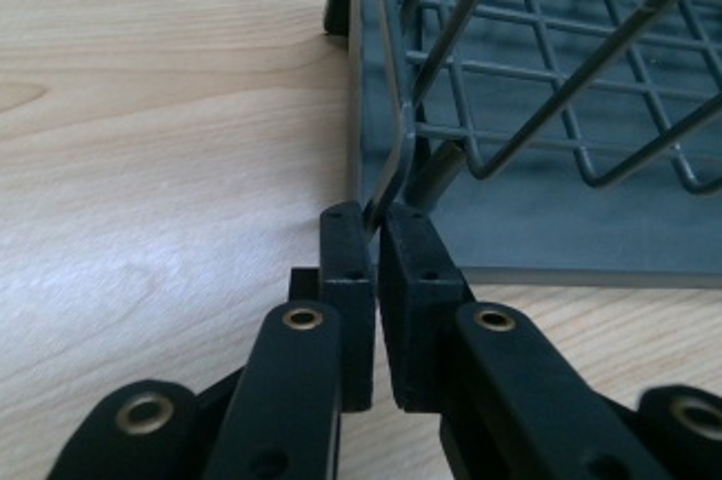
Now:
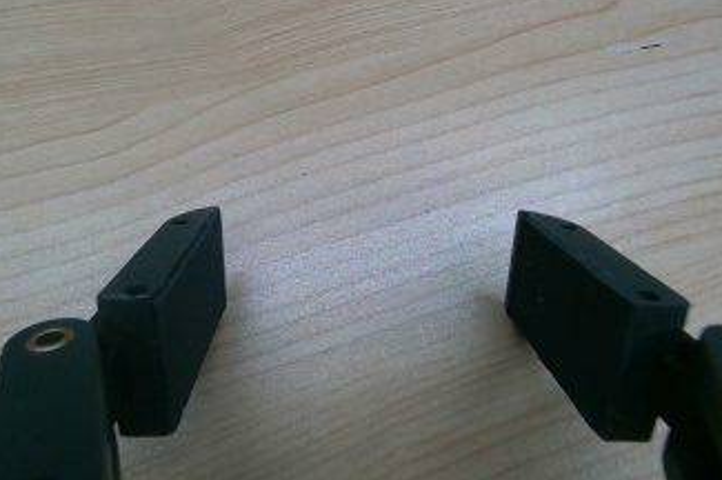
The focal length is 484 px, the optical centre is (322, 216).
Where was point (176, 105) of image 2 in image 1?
out of view
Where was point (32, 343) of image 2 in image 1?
on the gripper
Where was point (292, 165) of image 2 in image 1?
out of view
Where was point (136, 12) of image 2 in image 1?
out of view
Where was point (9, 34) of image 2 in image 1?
out of view
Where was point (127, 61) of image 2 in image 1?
out of view
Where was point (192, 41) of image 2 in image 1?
out of view
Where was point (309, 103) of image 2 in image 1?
out of view
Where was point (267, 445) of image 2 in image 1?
out of view
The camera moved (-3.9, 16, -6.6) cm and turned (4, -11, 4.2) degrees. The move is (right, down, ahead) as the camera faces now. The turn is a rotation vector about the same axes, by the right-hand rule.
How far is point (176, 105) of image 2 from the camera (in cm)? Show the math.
Same point in image 1: out of view, so can't triangulate
Estimated depth ≈ 13.7 cm
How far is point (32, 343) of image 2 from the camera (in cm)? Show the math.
Same point in image 1: it moves with the camera, so can't triangulate
Estimated depth ≈ 6.2 cm
